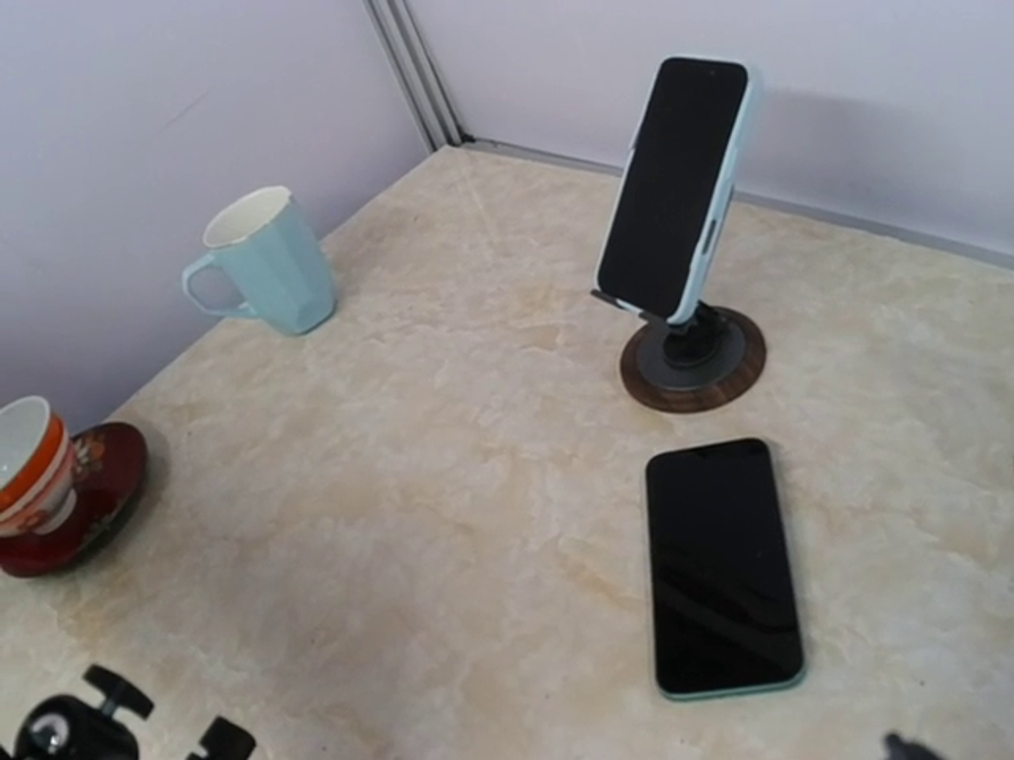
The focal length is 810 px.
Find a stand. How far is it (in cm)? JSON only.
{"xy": [688, 368], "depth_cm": 49.6}
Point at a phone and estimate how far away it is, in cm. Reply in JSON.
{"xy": [723, 597], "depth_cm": 38.2}
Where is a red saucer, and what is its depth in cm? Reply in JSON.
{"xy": [111, 450], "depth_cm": 65.0}
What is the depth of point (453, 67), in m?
0.834
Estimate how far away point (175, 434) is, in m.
0.654
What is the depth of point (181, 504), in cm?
58.5
